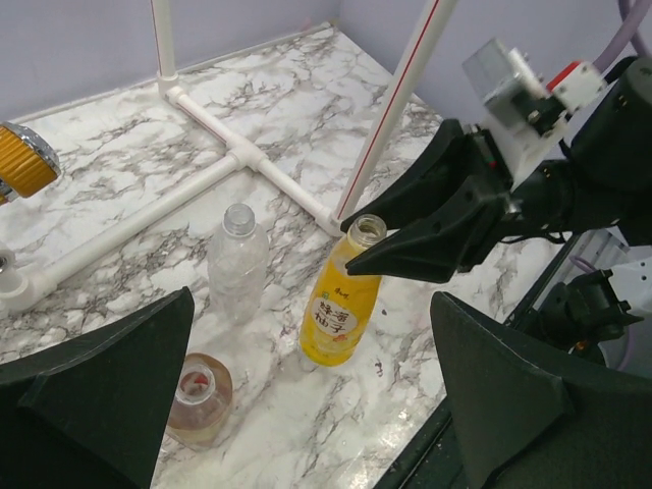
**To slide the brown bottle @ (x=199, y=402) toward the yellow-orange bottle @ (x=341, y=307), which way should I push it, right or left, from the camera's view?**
Right.

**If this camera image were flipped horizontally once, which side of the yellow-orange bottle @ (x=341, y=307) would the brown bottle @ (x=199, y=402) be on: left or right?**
Right.

